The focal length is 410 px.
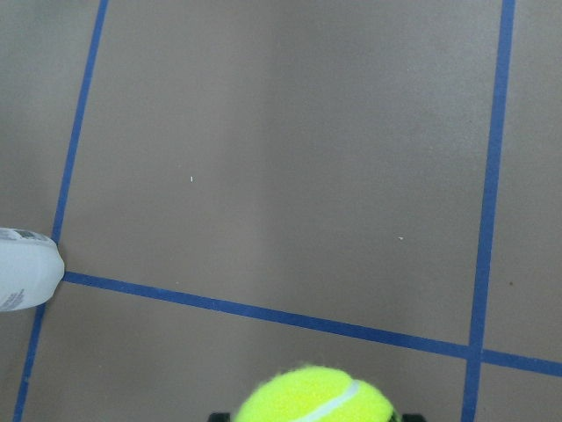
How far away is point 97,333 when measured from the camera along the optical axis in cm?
39.2

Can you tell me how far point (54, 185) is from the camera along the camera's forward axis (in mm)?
429

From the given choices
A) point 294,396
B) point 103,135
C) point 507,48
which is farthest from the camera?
point 103,135

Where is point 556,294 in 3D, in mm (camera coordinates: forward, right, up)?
(310, 211, -66)

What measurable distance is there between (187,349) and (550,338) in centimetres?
29.8

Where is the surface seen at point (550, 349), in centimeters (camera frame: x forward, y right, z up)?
(30.5, 20.3, -10.6)

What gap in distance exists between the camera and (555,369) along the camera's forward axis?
30.2cm

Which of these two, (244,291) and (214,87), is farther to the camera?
(214,87)

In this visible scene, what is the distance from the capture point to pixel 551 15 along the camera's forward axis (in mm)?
340

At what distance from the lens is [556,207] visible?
319 millimetres

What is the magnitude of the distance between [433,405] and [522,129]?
234 mm

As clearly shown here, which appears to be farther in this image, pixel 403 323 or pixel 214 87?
pixel 214 87

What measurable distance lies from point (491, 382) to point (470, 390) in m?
0.017

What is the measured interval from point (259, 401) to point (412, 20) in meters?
0.351

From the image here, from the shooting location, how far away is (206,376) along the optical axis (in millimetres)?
361

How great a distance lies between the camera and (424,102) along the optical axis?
0.354 m

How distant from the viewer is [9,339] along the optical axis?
41.3 cm

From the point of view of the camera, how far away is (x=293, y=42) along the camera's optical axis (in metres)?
0.391

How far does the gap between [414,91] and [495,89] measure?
0.066m

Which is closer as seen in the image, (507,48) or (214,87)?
(507,48)

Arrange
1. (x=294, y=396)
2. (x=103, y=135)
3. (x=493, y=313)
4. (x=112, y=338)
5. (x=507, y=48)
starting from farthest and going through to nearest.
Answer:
1. (x=103, y=135)
2. (x=112, y=338)
3. (x=507, y=48)
4. (x=493, y=313)
5. (x=294, y=396)

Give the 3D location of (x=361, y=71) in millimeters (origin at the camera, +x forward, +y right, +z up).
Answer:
(371, 73, 126)

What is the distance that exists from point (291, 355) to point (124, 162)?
25.1 cm
